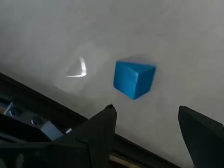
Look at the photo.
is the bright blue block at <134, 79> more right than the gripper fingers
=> no
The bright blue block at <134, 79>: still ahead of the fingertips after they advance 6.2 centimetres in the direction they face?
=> no
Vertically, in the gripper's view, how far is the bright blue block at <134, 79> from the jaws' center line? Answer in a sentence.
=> Measured in the wrist cam image, the bright blue block at <134, 79>'s vertical distance from the end effector's aim line is 0.9 centimetres up.
